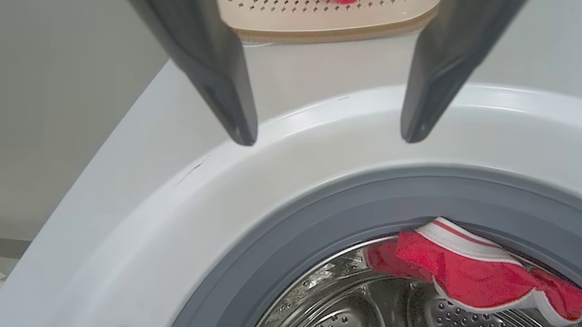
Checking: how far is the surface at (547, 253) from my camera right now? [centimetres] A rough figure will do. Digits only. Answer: 25
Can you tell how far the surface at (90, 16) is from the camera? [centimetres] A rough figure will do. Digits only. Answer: 61
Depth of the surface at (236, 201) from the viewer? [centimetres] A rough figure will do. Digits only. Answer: 30
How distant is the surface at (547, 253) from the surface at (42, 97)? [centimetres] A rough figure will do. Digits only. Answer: 91
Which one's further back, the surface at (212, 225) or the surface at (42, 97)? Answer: surface at (42, 97)
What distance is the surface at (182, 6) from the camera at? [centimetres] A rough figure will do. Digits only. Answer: 7
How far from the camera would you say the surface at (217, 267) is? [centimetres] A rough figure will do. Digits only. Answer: 26
